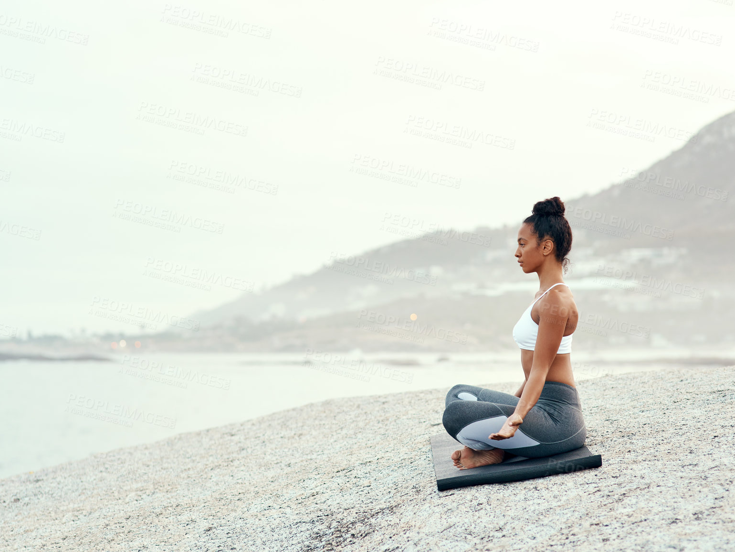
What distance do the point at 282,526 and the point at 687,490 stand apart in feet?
10.5

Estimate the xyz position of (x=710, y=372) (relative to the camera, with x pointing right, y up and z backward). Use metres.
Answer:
(4.78, -1.34, -7.89)

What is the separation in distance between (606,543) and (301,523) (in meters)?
2.73

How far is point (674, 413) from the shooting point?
5.69 meters

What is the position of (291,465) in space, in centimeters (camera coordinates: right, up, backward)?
(-95, -238, -727)

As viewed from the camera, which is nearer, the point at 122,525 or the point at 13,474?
the point at 122,525

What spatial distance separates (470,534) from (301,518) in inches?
77.7

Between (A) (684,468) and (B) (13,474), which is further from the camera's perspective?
(B) (13,474)

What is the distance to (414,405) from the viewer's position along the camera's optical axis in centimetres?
907

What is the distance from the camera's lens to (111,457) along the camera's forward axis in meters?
10.4

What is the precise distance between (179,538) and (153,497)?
207 cm

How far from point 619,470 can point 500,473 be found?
84cm

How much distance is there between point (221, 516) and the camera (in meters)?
5.74

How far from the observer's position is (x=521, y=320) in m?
4.13

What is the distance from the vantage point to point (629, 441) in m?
4.85

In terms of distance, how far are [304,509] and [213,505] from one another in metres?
1.42

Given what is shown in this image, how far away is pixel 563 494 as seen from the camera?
384cm

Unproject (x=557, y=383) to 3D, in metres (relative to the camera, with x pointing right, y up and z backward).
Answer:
(1.38, -0.78, -4.12)

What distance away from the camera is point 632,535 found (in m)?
3.09

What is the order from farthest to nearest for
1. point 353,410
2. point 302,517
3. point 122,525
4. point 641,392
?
point 353,410 → point 641,392 → point 122,525 → point 302,517

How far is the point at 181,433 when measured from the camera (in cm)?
1127

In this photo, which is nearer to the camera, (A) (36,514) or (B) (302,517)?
(B) (302,517)

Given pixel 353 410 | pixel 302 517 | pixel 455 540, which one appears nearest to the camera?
pixel 455 540
